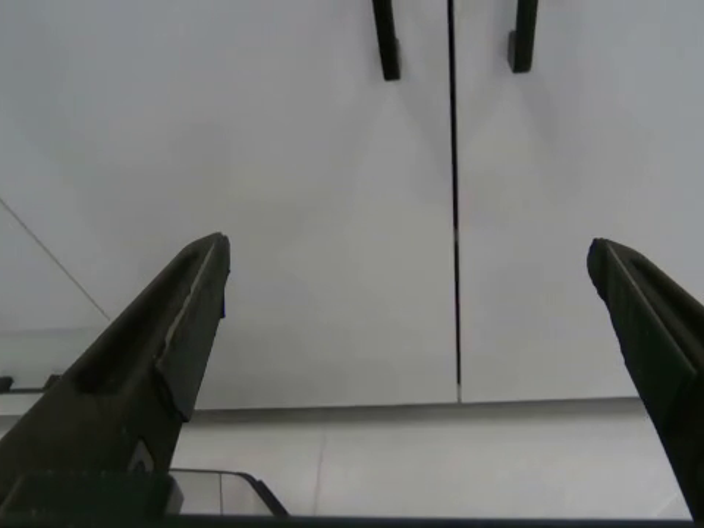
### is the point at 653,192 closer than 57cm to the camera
Yes.

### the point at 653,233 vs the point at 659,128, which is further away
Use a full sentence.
Seen from the camera, of the point at 653,233 and the point at 659,128 the further one is the point at 653,233.

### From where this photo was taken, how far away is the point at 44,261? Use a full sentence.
Measured from the camera, the point at 44,261 is 48.5cm away.

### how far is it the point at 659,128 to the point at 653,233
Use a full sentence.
A straight line from the point at 659,128 to the point at 653,233 would be 10.2cm long.

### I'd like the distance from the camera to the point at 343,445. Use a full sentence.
From the lens, the point at 343,445 is about 72.9cm away.

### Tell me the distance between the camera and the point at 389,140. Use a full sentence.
The depth of the point at 389,140 is 34.9cm.

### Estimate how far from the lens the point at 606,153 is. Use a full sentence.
The estimated depth of the point at 606,153 from the camera is 33.7cm.

